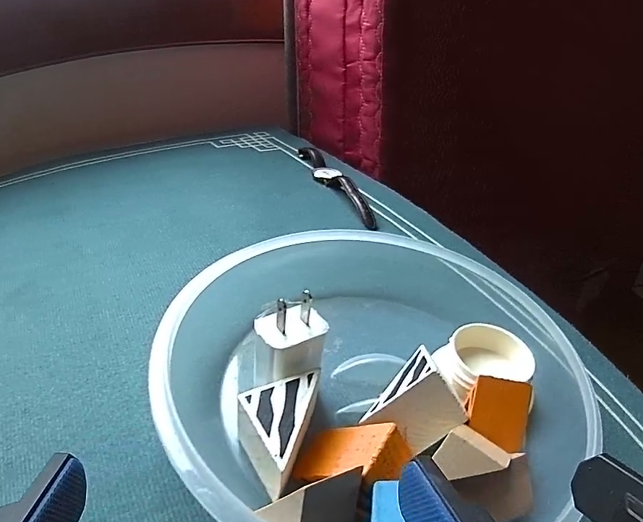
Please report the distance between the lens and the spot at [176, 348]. I'd estimate 0.192m.
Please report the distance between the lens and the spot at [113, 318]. I'd estimate 0.245m.
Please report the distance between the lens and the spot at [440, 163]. I'd estimate 0.504m.
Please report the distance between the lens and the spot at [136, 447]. I'd estimate 0.175m.
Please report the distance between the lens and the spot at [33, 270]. I'd estimate 0.276m.
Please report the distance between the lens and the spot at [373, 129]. I'd estimate 0.465m.
